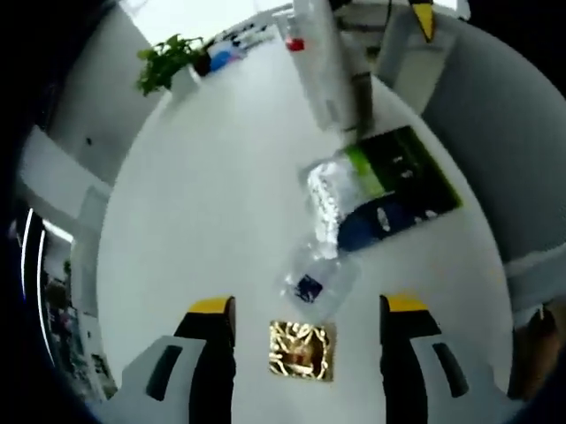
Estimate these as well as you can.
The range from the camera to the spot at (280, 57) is 40.8 centimeters.
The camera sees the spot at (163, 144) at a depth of 44.0 centimeters.
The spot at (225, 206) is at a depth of 23.8 centimeters.
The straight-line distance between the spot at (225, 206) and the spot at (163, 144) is 44.6 centimeters.
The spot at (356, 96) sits 15.4 centimeters from the camera.
